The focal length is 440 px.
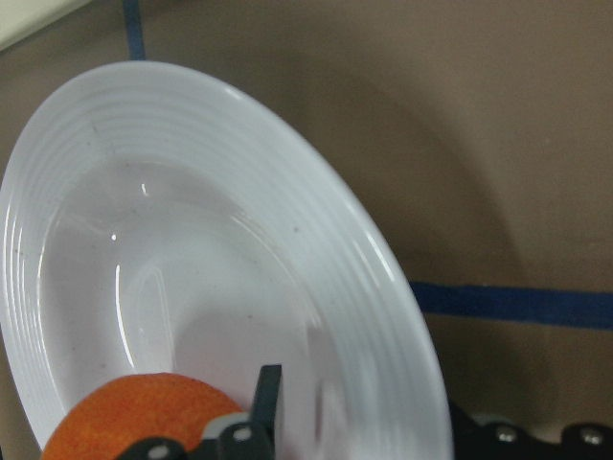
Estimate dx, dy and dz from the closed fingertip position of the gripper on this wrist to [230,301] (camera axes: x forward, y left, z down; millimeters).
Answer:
(14, 43, -31)

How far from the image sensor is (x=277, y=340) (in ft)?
0.54

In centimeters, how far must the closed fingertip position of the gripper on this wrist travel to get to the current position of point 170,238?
9.0

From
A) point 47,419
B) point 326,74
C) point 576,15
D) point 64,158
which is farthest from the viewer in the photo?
point 47,419

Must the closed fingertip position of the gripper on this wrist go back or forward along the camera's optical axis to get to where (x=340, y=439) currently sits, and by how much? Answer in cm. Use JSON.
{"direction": "back", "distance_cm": 2.0}

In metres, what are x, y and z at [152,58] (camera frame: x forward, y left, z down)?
(0.179, 0.065, -0.068)

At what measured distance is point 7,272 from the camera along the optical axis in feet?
0.69

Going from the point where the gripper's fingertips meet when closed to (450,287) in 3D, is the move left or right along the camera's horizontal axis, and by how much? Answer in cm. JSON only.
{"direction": "right", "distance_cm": 3.0}

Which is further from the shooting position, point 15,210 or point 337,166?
point 15,210

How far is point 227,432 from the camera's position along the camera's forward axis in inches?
4.40

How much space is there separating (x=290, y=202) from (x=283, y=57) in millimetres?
57

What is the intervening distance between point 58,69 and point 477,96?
0.20 metres

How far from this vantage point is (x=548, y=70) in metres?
0.11

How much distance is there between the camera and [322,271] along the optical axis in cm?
11.9

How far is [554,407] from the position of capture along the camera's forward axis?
0.400 ft

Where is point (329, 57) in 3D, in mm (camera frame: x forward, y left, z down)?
(138, -5, -53)

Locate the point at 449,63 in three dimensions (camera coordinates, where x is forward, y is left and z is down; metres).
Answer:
(0.120, -0.037, -0.044)

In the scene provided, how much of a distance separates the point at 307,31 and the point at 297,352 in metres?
0.11

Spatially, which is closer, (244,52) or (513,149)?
(513,149)

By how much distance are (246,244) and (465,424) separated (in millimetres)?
89

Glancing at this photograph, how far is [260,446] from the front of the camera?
0.11m

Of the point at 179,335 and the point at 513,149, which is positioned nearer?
the point at 513,149

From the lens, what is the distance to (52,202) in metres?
0.19

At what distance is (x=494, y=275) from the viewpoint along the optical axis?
0.406 ft

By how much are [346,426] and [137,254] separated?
0.12 m

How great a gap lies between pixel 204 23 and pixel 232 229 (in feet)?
0.25

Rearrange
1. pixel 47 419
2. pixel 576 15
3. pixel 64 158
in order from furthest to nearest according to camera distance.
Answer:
pixel 47 419 > pixel 64 158 > pixel 576 15
